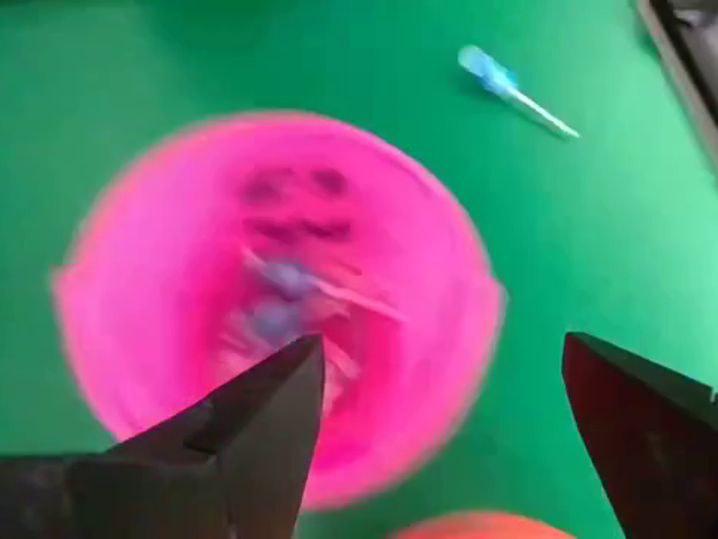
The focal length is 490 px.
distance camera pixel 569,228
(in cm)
32.2
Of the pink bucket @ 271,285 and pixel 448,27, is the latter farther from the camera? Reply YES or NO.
YES
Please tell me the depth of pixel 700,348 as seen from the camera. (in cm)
30.1
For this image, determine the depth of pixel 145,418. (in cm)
17.5
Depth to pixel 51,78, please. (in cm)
33.8
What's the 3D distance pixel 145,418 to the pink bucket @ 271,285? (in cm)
11.0
